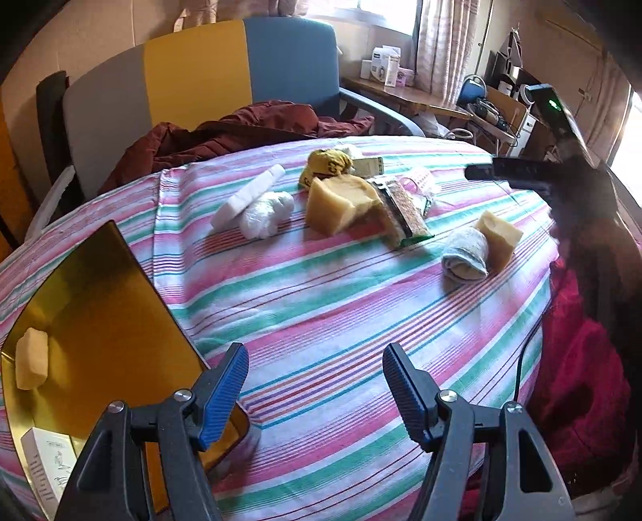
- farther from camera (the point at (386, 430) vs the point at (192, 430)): point at (386, 430)
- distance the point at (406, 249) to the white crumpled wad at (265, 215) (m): 0.166
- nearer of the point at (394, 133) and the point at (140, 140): point at (140, 140)
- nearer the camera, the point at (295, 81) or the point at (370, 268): point at (370, 268)
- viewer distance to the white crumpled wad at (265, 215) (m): 0.247
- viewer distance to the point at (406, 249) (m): 0.278
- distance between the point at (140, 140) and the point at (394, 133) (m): 0.750
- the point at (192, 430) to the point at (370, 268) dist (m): 0.225
